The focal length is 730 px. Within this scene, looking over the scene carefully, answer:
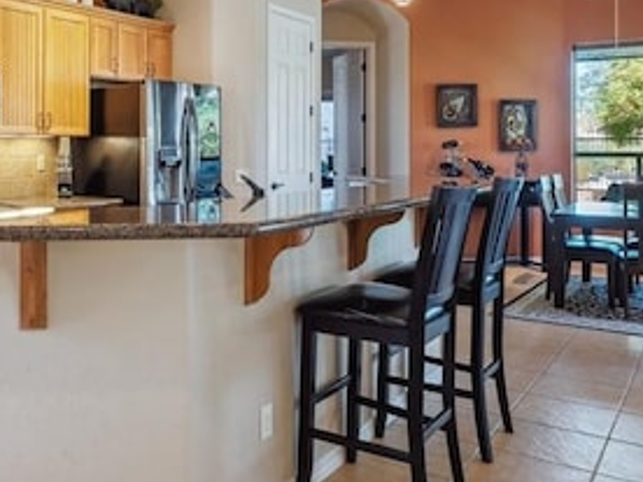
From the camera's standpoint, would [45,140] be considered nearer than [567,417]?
No

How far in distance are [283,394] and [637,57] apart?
6.38 metres

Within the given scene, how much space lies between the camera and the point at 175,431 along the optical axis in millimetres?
2151

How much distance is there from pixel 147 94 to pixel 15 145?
970 millimetres

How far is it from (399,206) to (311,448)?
36.5 inches

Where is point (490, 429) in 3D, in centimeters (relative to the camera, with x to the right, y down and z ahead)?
(70, 80, 354)

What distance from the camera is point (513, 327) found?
548cm

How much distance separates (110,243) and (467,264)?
6.30ft

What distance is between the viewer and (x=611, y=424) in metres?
3.76

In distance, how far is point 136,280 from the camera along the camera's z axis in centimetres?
207

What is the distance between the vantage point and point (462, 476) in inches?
114

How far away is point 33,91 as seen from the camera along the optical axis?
14.4 ft

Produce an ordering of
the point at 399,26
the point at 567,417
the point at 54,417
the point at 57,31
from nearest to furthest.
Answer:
1. the point at 54,417
2. the point at 567,417
3. the point at 57,31
4. the point at 399,26

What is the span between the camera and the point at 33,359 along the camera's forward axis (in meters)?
2.00

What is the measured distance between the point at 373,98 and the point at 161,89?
3.42m

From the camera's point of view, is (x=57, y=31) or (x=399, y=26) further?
(x=399, y=26)

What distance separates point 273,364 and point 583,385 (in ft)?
7.48

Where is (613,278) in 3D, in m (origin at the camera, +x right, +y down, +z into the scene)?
(2.12, 0.23, 6.08)

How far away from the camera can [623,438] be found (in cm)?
360

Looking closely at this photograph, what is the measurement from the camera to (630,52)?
25.2 ft

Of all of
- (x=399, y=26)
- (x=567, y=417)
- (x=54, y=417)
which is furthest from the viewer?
(x=399, y=26)

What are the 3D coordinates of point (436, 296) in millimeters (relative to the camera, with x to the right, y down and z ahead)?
(369, 176, 2653)

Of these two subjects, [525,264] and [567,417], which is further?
[525,264]
